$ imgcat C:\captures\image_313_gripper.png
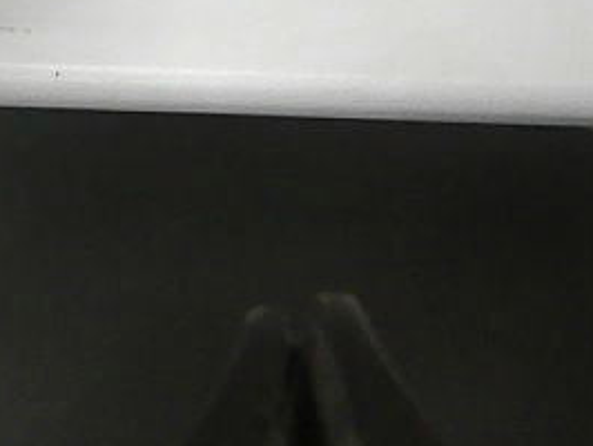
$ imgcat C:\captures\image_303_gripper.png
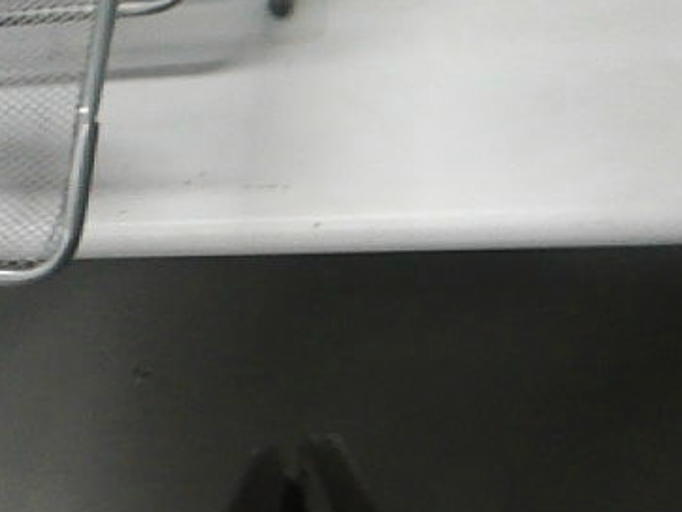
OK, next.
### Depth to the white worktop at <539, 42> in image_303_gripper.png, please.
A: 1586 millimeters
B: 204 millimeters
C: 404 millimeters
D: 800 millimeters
C: 404 millimeters

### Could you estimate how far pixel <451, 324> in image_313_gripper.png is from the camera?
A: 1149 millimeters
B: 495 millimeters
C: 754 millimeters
A: 1149 millimeters

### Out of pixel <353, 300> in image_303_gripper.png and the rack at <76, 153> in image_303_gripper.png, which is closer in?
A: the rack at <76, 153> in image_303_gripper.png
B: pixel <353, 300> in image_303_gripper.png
A: the rack at <76, 153> in image_303_gripper.png

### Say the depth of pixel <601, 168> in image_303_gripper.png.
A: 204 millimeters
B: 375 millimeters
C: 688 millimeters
B: 375 millimeters

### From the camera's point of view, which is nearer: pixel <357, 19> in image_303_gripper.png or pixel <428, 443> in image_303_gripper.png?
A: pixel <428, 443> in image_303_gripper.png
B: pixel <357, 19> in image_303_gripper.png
B: pixel <357, 19> in image_303_gripper.png

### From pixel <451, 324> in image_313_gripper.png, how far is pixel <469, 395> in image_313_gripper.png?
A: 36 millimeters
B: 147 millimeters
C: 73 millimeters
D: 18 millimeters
C: 73 millimeters

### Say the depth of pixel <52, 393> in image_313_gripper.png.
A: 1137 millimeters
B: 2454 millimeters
A: 1137 millimeters

